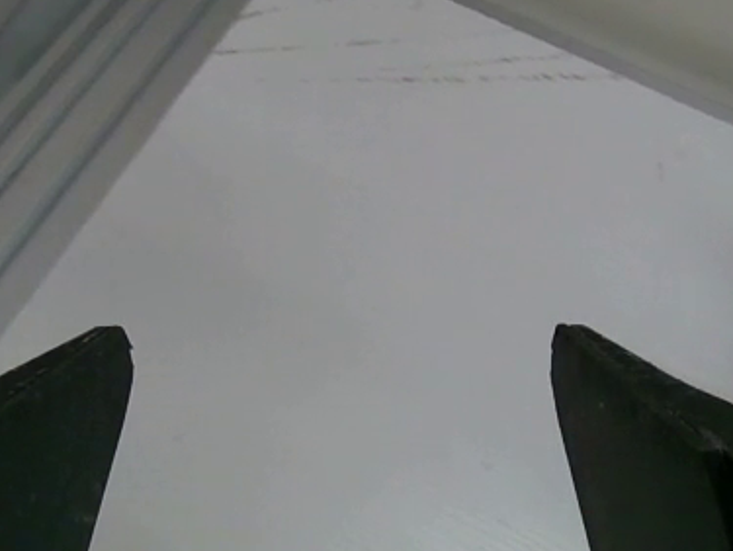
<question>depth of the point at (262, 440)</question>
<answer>37.6 cm</answer>
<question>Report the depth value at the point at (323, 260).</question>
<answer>42.6 cm</answer>
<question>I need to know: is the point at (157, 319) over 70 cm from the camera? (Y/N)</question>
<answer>N</answer>
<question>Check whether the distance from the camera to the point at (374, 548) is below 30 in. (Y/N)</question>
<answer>Y</answer>
